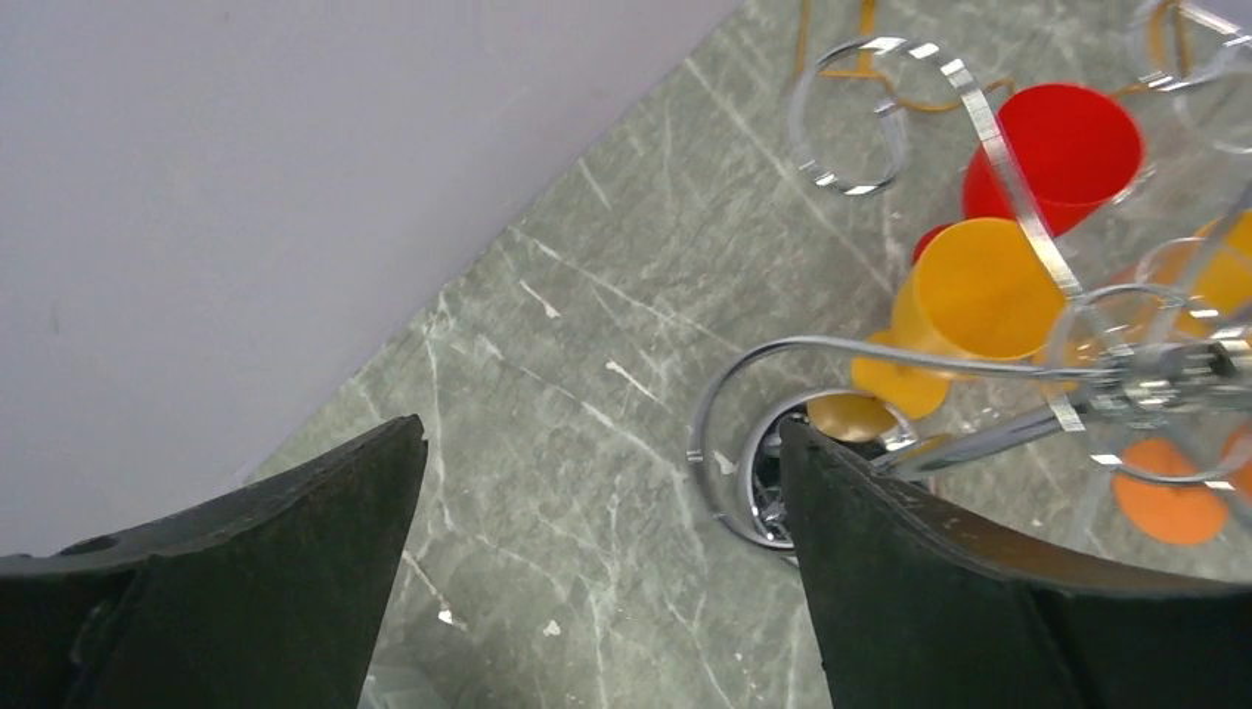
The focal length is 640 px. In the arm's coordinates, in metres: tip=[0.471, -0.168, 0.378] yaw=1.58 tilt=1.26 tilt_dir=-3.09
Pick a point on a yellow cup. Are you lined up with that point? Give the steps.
Yellow cup: at (979, 302)
Going straight down, the gripper lands at: (669, 554)
Gap right in the image ≈ 0.207 m
Gap up in the image ≈ 0.149 m
Image right, in the arm's axes = (cos(yaw), sin(yaw)) = (cos(1.58), sin(1.58)) = (-0.009, 1.000)
Image up, in the arm's axes = (-sin(yaw), cos(yaw)) = (-1.000, -0.009)
Move = gap right · image right + gap up · image up = 0.207 · (-0.009, 1.000) + 0.149 · (-1.000, -0.009) = (-0.151, 0.206) m
New position = tip + move = (0.471, -0.168) + (-0.151, 0.206) = (0.320, 0.038) m
Length of the move = √((-0.151)² + 0.206²) = 0.255 m
Lined up (within 0.02 m)? 0.255 ≥ 0.02, so no
